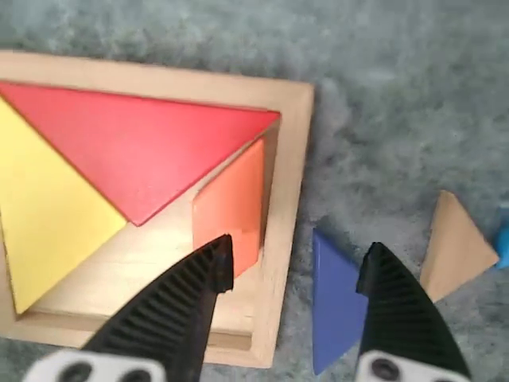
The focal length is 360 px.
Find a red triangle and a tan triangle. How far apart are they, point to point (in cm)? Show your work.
Red triangle: at (141, 150), depth ~ 12.9 cm
Tan triangle: at (458, 255), depth ~ 13.9 cm
Difference across the image ~ 12.5 cm
Depth difference = 13.9 - 12.9 = 1.0 cm
Straight-line distance = sqrt(difference across the image**2 + depth difference**2) = sqrt(12.5**2 + 1.0**2) = 12.5 cm
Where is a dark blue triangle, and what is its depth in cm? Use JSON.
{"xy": [339, 308], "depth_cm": 15.0}
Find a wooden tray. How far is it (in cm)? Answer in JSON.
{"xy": [67, 314], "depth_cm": 16.1}
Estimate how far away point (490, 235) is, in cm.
14.3
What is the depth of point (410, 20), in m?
0.120
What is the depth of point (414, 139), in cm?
13.2
